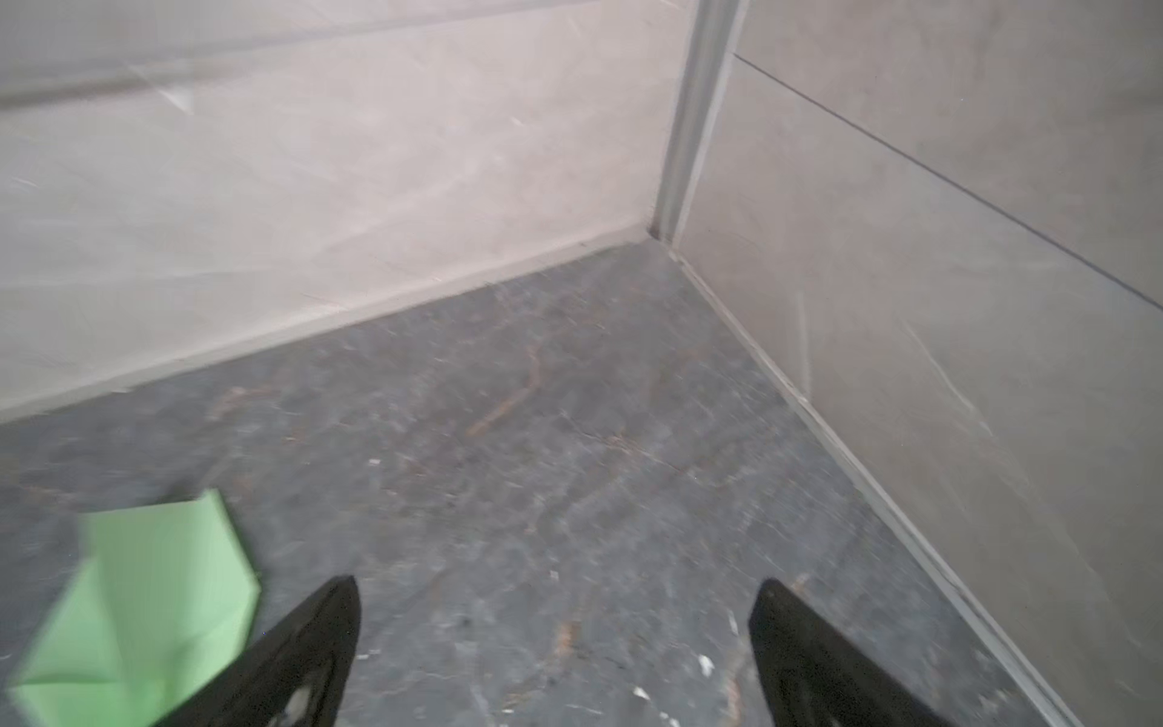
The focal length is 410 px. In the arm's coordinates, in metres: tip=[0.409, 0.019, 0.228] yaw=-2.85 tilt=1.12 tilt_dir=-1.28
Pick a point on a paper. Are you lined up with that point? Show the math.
Paper: at (147, 624)
Where the gripper would land if lowered straight down: (550, 660)
Gap right in the image ≈ -0.280 m
Gap up in the image ≈ 0.020 m
Image right, in the arm's axes = (cos(yaw), sin(yaw)) = (cos(-2.85), sin(-2.85)) = (-0.958, -0.287)
Image up, in the arm's axes = (-sin(yaw), cos(yaw)) = (0.287, -0.958)
Move = gap right * image right + gap up * image up = -0.280 * (-0.958, -0.287) + 0.020 * (0.287, -0.958) = (0.274, 0.061) m
Target = tip + move = (0.409, 0.019) + (0.274, 0.061) = (0.683, 0.080) m
Length of the move = sqrt(0.274^2 + 0.061^2) = 0.281 m
Lined up (within 0.02 m)? 0.281 >= 0.02, so no
